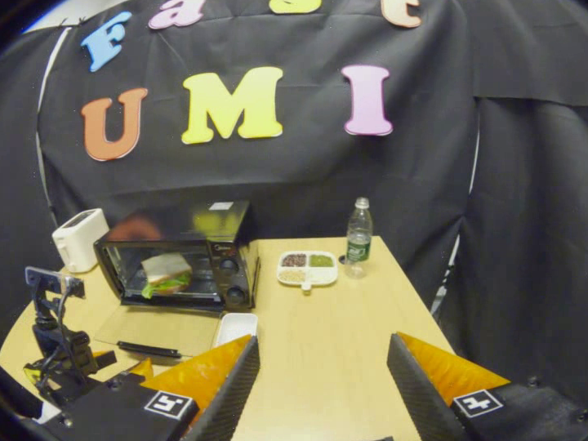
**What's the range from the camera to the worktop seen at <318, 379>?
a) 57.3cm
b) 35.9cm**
b

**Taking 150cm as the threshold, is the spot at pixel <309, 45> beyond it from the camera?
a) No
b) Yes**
a

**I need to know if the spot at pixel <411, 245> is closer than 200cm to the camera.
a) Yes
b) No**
a

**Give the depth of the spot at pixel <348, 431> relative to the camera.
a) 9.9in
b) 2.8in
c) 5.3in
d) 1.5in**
a

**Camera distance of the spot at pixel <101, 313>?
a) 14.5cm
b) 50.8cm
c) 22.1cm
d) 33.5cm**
b

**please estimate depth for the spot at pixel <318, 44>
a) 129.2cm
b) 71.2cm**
b

